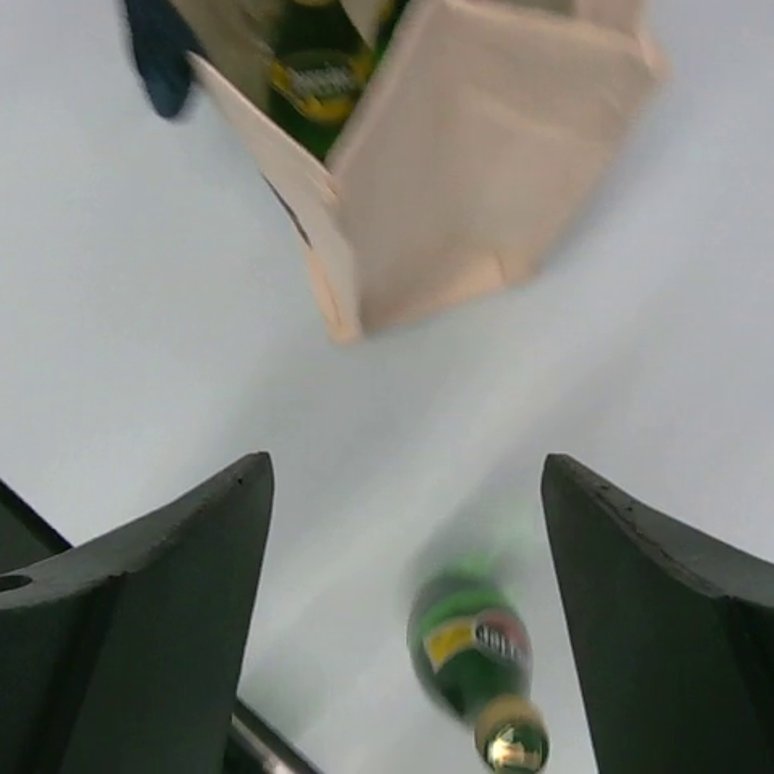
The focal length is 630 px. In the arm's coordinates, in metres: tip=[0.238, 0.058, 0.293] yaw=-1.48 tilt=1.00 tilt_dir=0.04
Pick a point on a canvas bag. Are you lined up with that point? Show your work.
Canvas bag: pixel (495, 112)
Spot straight below the gripper: (377, 462)
Gap right in the image ~ 0.039 m
Gap up in the image ~ 0.133 m
Image right, in the arm's axes = (cos(yaw), sin(yaw)) = (cos(-1.48), sin(-1.48)) = (0.091, -0.996)
Image up, in the arm's axes = (-sin(yaw), cos(yaw)) = (0.996, 0.091)
Move = gap right * image right + gap up * image up = 0.039 * (0.091, -0.996) + 0.133 * (0.996, 0.091) = (0.136, -0.027) m
Target = tip + move = (0.238, 0.058) + (0.136, -0.027) = (0.374, 0.031) m
Distance to move = sqrt(0.136**2 + (-0.027)**2) = 0.139 m
Lined up (within 0.02 m)? 0.139 >= 0.02, so no
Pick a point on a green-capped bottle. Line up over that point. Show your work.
Green-capped bottle: pixel (466, 636)
Spot straight below the gripper: (377, 462)
Gap right in the image ~ 0.041 m
Gap up in the image ~ -0.084 m
Image right, in the arm's axes = (cos(yaw), sin(yaw)) = (cos(-1.48), sin(-1.48)) = (0.091, -0.996)
Image up, in the arm's axes = (-sin(yaw), cos(yaw)) = (0.996, 0.091)
Move = gap right * image right + gap up * image up = 0.041 * (0.091, -0.996) + (-0.084) * (0.996, 0.091) = (-0.080, -0.048) m
Target = tip + move = (0.238, 0.058) + (-0.080, -0.048) = (0.158, 0.010) m
Distance to move = sqrt((-0.080)**2 + (-0.048)**2) = 0.093 m
Lined up to begin with (within 0.02 m)? 0.093 >= 0.02, so no
